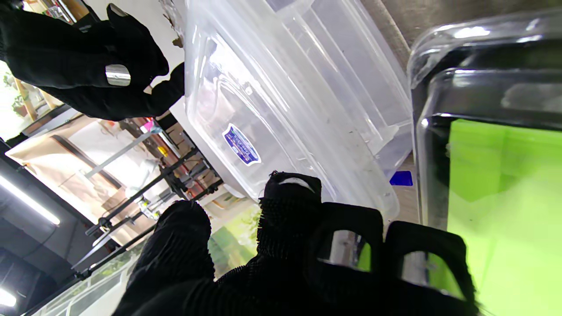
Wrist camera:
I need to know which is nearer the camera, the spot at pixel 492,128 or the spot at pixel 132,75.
the spot at pixel 492,128
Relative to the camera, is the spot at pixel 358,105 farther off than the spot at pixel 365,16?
yes
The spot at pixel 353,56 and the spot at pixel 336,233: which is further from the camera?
the spot at pixel 353,56
